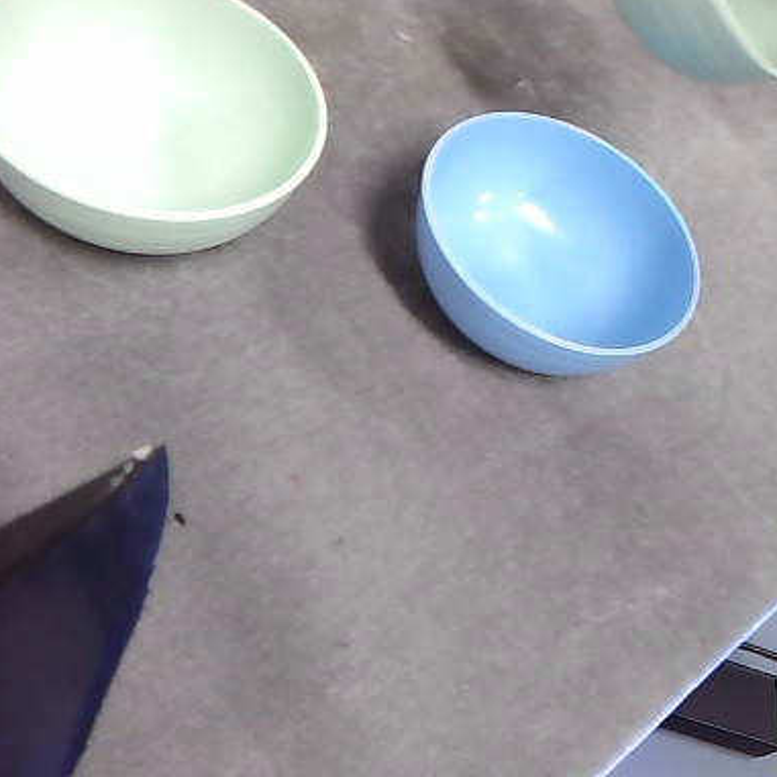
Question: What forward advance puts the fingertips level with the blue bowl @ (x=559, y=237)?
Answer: 33.6 centimeters.

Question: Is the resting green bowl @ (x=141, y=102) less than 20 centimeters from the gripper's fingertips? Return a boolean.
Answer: False

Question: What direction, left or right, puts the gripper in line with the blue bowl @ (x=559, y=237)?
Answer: Right.

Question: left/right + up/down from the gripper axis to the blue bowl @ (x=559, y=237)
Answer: 3.9 centimeters to the right, then 6.9 centimeters down.

